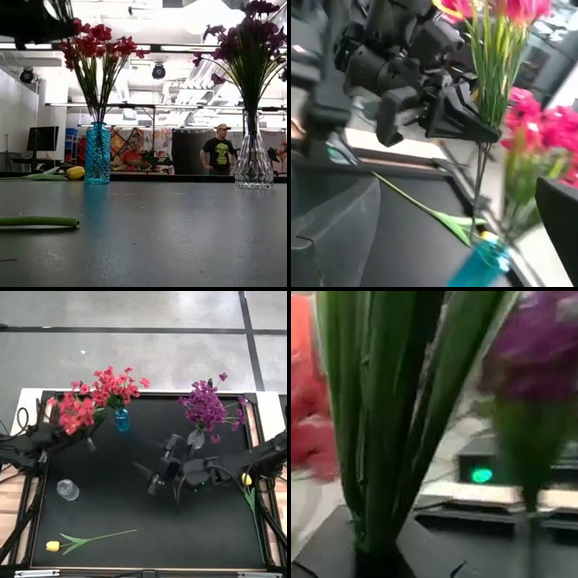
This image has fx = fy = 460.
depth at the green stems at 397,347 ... 7.5 cm
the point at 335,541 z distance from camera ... 8.1 cm
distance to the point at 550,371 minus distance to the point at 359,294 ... 29.4 cm
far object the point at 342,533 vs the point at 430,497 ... the point at 430,497
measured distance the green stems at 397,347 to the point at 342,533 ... 3.6 cm
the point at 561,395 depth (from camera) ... 37.3 cm
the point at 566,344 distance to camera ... 36.9 cm
